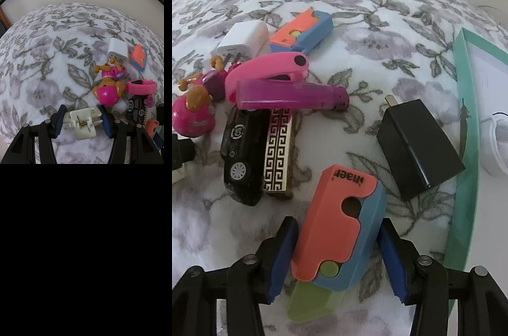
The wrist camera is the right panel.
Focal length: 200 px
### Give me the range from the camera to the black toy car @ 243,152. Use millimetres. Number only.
103

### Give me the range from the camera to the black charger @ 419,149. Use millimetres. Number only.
98

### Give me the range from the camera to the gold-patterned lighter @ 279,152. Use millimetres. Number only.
116

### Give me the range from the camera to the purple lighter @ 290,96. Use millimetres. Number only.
115

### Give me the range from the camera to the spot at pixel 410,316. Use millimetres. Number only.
105

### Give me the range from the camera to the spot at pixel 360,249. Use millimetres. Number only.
100

